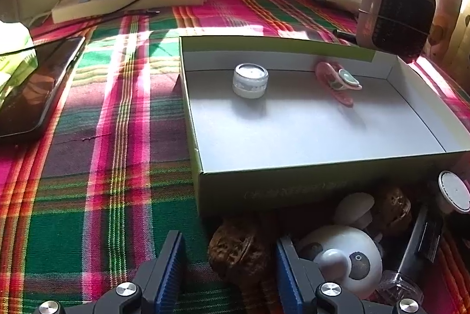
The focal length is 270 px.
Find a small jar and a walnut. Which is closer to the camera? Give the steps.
Small jar: at (250, 79), depth ≈ 19.3 cm
Walnut: at (241, 254), depth ≈ 10.4 cm
Comparison: 10.4 < 19.3
Answer: walnut
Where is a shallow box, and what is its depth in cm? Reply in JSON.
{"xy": [289, 146], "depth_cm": 17.5}
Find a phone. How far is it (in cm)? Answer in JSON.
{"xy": [19, 114], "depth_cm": 17.4}
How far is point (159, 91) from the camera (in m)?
0.204
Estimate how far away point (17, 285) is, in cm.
9.8
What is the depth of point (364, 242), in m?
0.110
